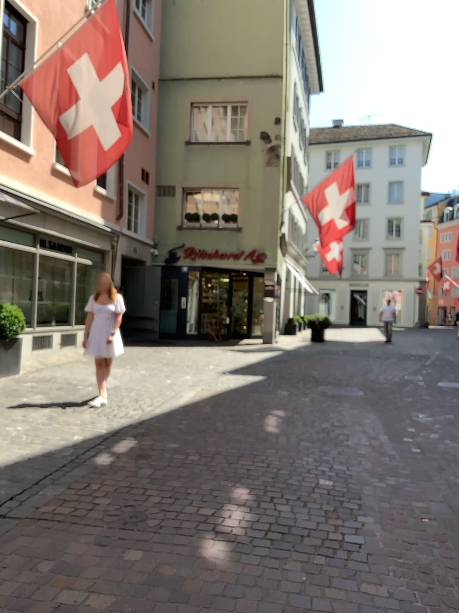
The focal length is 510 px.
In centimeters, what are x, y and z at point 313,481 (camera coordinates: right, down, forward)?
(64, 136, 394)

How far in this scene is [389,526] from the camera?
10.5ft

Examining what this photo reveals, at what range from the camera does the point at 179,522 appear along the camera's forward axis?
311 cm

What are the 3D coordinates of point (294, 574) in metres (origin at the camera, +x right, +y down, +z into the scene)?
(0.32, 1.34, 2.55)

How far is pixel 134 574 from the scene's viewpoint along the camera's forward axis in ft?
8.20

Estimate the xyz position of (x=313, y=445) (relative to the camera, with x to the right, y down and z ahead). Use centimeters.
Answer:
(79, 134, 488)

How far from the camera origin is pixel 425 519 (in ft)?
11.0

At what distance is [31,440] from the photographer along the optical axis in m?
4.66

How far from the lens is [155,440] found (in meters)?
4.84

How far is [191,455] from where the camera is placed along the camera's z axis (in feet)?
14.7

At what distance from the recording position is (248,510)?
334cm

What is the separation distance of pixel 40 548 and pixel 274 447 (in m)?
2.47

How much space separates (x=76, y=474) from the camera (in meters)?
3.91

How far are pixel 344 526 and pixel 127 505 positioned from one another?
139cm
